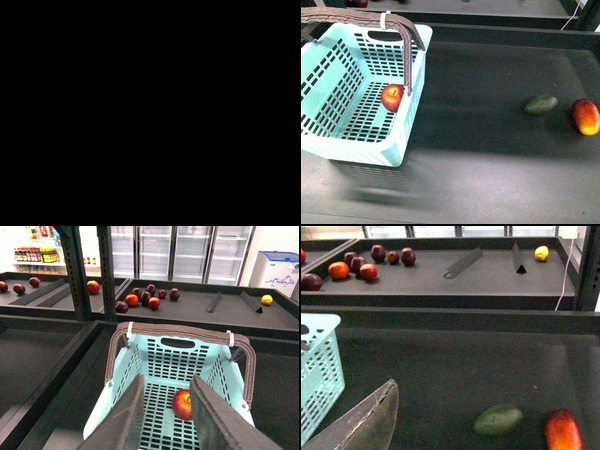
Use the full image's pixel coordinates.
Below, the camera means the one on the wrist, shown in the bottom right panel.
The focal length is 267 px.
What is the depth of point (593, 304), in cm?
80.0
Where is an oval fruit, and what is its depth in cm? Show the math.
Pixel: (564, 439)
Opposite edges: (547, 444), (581, 438)
Apparent span = sqrt((581 - 547)**2 + (444 - 438)**2) = 35 px
Physical span ~ 6.2 cm
Depth = focal length * physical span / apparent span = 267 * 6.2 / 35 = 47.3 cm
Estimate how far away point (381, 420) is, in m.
0.08
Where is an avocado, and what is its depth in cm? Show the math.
Pixel: (498, 419)
Opposite edges: (476, 431), (519, 410)
Apparent span = sqrt((519 - 476)**2 + (431 - 410)**2) = 48 px
Physical span ~ 9.5 cm
Depth = focal length * physical span / apparent span = 267 * 9.5 / 48 = 52.8 cm
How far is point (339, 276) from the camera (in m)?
1.22
